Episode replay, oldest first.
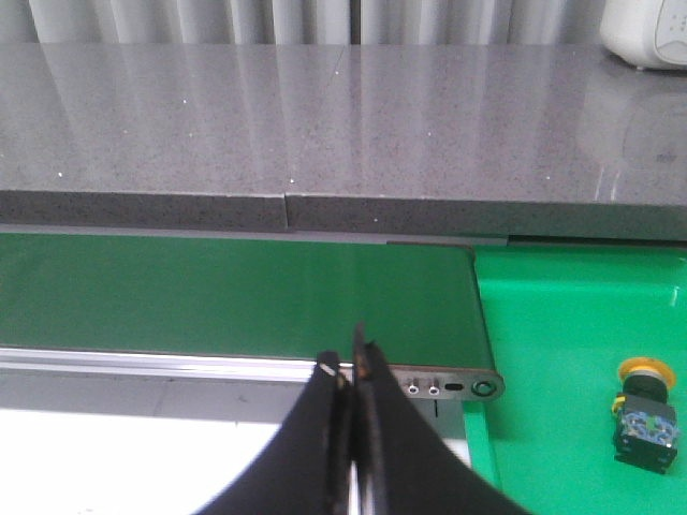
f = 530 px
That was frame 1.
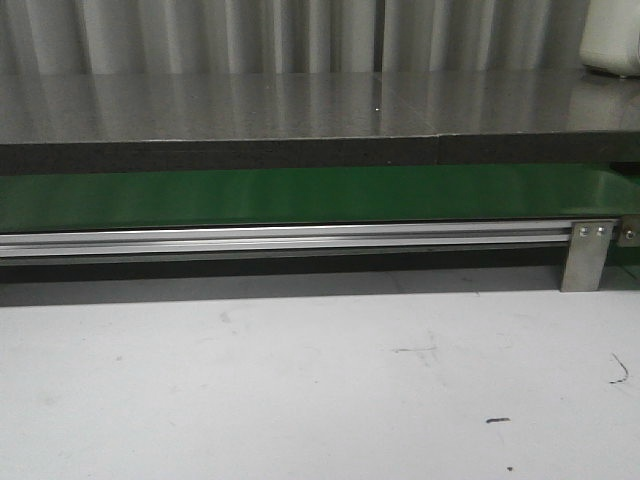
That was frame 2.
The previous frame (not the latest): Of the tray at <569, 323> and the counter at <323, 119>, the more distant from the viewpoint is the counter.
